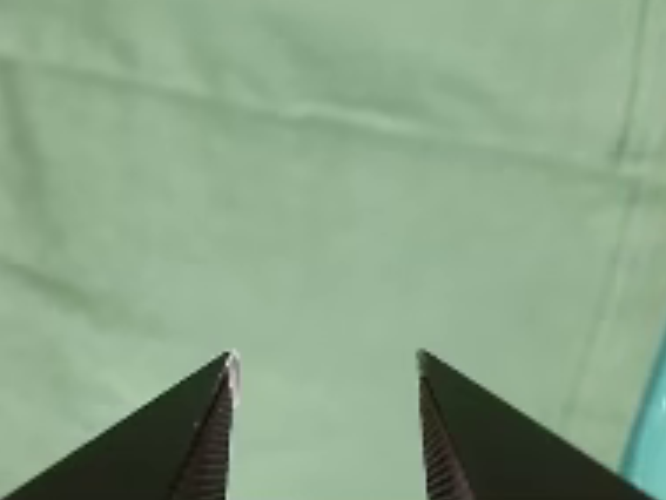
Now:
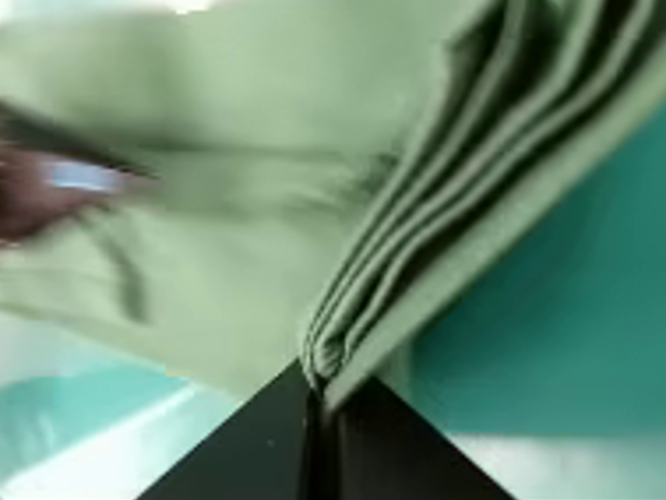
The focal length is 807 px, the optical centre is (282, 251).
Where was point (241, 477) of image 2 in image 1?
on the gripper
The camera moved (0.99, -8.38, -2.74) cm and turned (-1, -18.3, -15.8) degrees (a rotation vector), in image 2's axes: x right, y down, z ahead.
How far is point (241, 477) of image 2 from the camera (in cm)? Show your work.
In image 1: it moves with the camera, so can't triangulate
Depth ~ 11.1 cm
